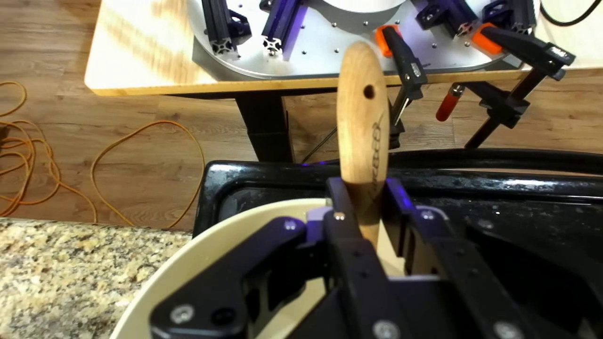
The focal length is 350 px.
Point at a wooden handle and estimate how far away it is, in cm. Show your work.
Position in the image: (363, 106)
Endpoints: (338, 145), (388, 145)
Apparent size = 388 - 338 = 50 px
Real size ≈ 2.3 cm
Depth = focal length × real size / apparent size = 350 × 2.3 / 50 = 16.1 cm
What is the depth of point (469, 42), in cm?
42.3
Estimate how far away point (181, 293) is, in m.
0.09
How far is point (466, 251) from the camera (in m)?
0.10
